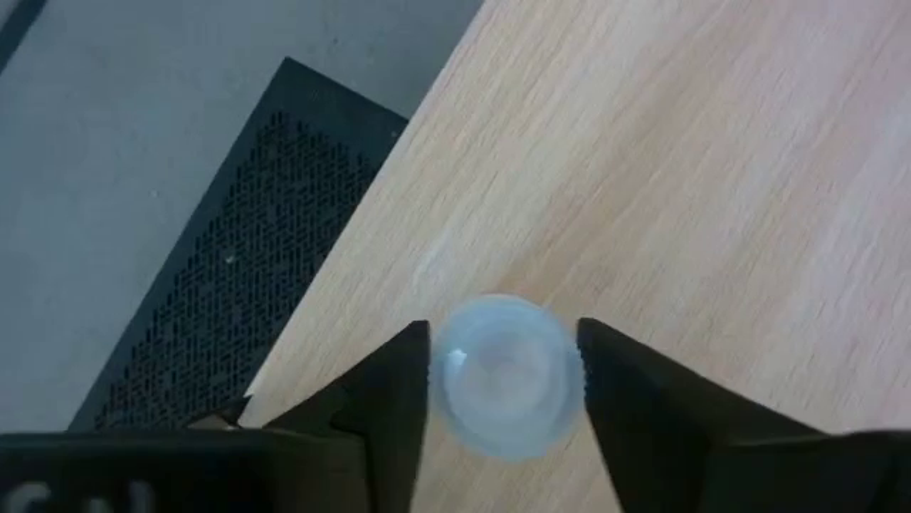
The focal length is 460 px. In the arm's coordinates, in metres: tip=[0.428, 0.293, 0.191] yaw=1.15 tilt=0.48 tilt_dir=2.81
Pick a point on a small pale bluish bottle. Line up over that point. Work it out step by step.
Small pale bluish bottle: pixel (500, 378)
Where the gripper would land: (502, 341)
Gap right in the image ≈ -0.001 m
Gap up in the image ≈ -0.006 m
Image right, in the arm's axes = (cos(yaw), sin(yaw)) = (cos(1.15), sin(1.15)) = (0.408, 0.913)
Image up, in the arm's axes = (-sin(yaw), cos(yaw)) = (-0.913, 0.408)
Move = gap right · image right + gap up · image up = -0.001 · (0.408, 0.913) + (-0.006) · (-0.913, 0.408) = (0.005, -0.003) m
New position = tip + move = (0.428, 0.293) + (0.005, -0.003) = (0.433, 0.290) m
Distance to move = √(0.005² + (-0.003)²) = 0.006 m
Lined up before moving (within 0.02 m)? 0.006 < 0.02, so yes
